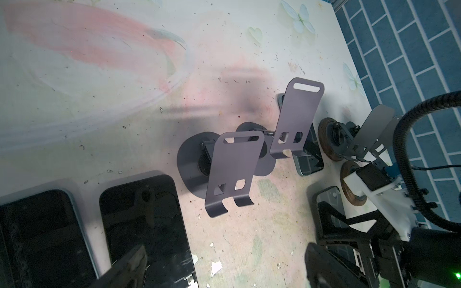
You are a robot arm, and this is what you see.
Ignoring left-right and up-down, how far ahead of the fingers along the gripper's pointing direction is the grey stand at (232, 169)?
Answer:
Looks like 8.1 cm.
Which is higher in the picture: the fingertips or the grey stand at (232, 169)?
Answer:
The grey stand at (232, 169) is higher in the picture.
